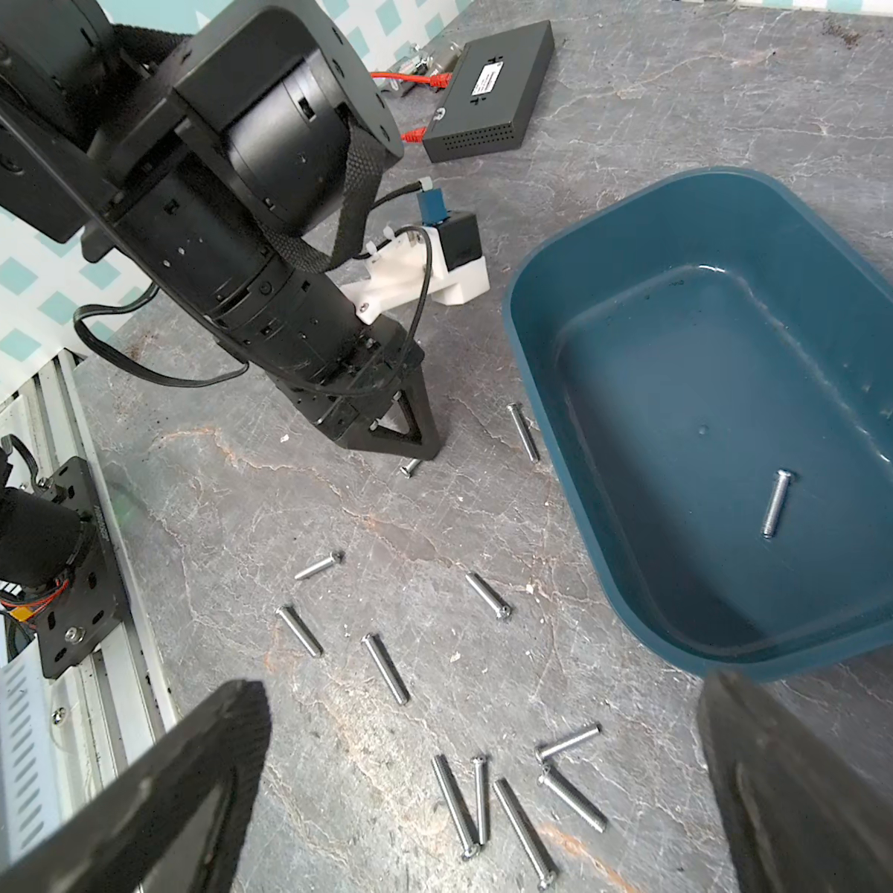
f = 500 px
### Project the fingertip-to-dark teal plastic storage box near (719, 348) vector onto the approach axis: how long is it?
9.4 inches.

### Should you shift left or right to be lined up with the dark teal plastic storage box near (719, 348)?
Right.

